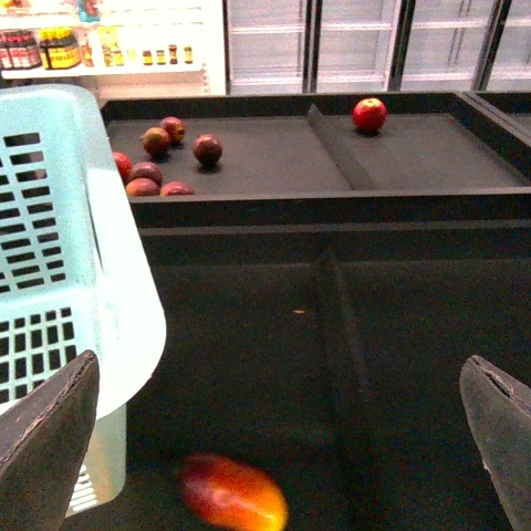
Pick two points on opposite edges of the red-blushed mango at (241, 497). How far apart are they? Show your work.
True size ~ 11.2 cm
Edge pixels: (179, 478), (287, 512)
Size in pixels = sqrt((287 - 179)**2 + (512 - 478)**2) = 113 px
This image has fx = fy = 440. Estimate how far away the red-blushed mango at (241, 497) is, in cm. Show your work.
Distance from the camera = focal length * true size / size in pixels = 440 * 11.2 / 113 = 43.6 cm
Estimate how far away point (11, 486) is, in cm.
6.8
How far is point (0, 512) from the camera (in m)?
0.07
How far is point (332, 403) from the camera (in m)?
0.55
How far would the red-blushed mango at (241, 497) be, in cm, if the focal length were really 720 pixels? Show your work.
Distance from the camera = focal length * true size / size in pixels = 720 * 11.2 / 113 = 71.4 cm
